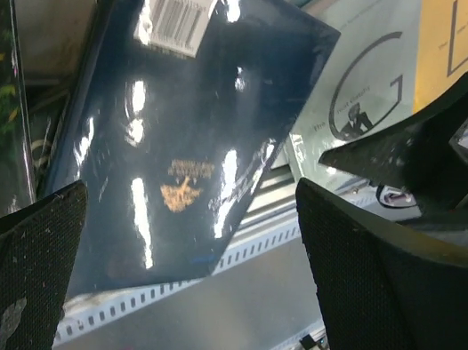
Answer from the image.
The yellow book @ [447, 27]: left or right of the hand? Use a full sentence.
Compared with the jaws, the yellow book @ [447, 27] is off to the right.
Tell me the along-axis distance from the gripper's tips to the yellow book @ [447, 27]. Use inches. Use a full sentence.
Along where the gripper points, the separation between its tips and the yellow book @ [447, 27] is 9.0in.
